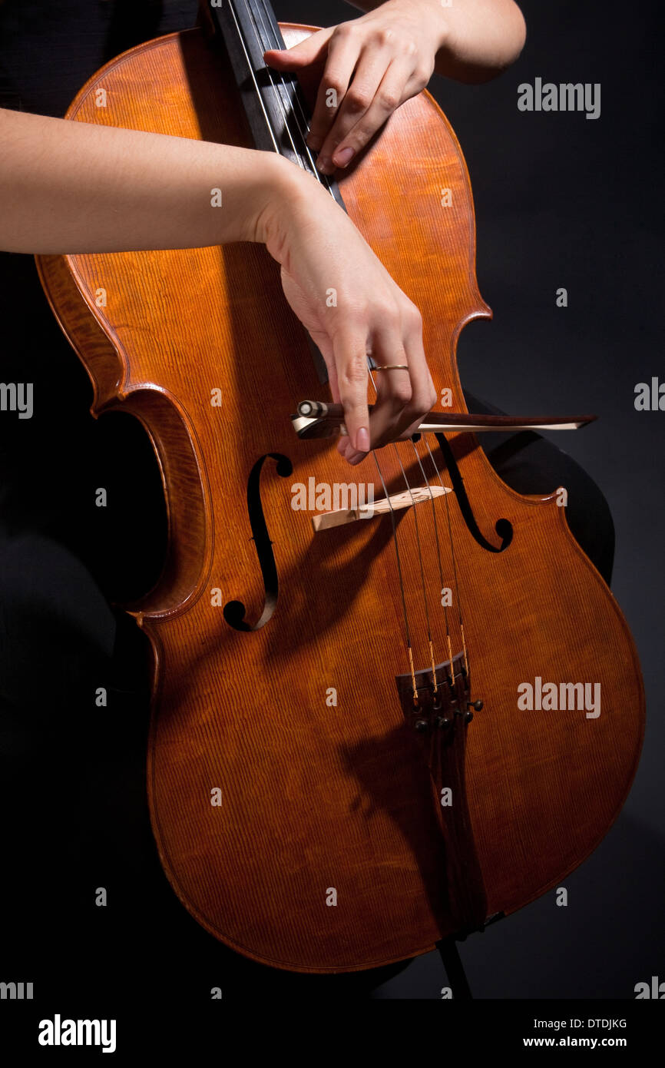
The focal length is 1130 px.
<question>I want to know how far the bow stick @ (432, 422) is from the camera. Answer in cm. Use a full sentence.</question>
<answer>From the lens, the bow stick @ (432, 422) is about 91.5 cm away.</answer>
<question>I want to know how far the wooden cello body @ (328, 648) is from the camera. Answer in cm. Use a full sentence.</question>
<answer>From the lens, the wooden cello body @ (328, 648) is about 84.4 cm away.</answer>
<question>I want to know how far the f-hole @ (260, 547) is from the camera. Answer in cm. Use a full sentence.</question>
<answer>From the lens, the f-hole @ (260, 547) is about 84.6 cm away.</answer>
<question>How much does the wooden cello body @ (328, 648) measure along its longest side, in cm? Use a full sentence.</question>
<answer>Tip to tip, the wooden cello body @ (328, 648) measures about 71.1 cm.</answer>
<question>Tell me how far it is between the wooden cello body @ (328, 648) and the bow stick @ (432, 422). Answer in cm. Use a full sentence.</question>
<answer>The distance separating the wooden cello body @ (328, 648) and the bow stick @ (432, 422) is roughly 20.7 cm.</answer>
